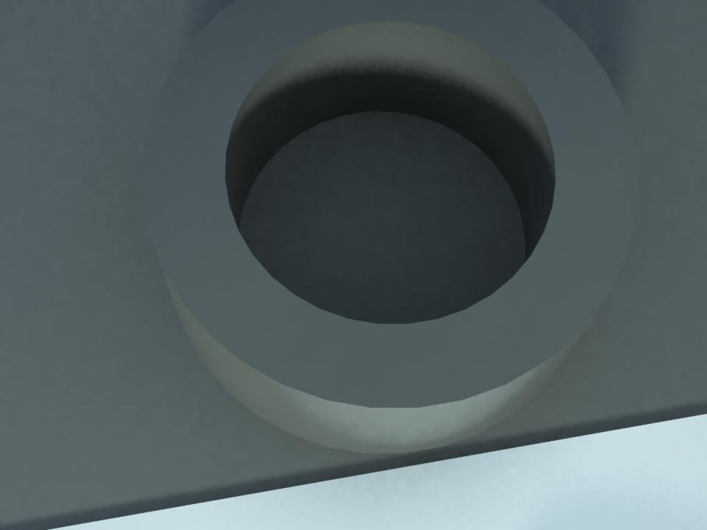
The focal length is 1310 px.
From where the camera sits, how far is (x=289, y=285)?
0.340m

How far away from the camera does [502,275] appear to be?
34.2cm

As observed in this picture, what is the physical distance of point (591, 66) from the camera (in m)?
0.309

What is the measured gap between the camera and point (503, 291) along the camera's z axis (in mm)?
290

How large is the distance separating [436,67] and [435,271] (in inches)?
2.10

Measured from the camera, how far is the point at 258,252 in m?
0.343

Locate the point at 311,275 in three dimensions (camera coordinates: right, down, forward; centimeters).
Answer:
(-1.1, 0.3, 34.1)

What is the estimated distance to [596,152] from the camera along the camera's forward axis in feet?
0.991

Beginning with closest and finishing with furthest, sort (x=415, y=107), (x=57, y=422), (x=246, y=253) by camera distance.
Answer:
(x=246, y=253)
(x=57, y=422)
(x=415, y=107)

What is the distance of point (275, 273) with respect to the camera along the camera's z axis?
0.341 meters

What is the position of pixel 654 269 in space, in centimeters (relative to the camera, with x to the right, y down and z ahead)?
(7.9, 0.1, 34.4)

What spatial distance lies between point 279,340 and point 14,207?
101 millimetres

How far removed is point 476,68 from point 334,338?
81mm

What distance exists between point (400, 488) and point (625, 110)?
123 mm

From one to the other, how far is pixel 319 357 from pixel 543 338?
0.049 metres

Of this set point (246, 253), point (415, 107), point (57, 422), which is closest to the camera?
point (246, 253)

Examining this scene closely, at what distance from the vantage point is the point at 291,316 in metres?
0.287

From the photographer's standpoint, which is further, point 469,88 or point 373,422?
point 469,88

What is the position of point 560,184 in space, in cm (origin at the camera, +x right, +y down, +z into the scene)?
(4.7, -1.8, 29.9)

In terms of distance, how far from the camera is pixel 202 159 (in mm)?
299

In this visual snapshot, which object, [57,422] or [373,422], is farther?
[57,422]

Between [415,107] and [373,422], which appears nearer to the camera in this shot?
[373,422]
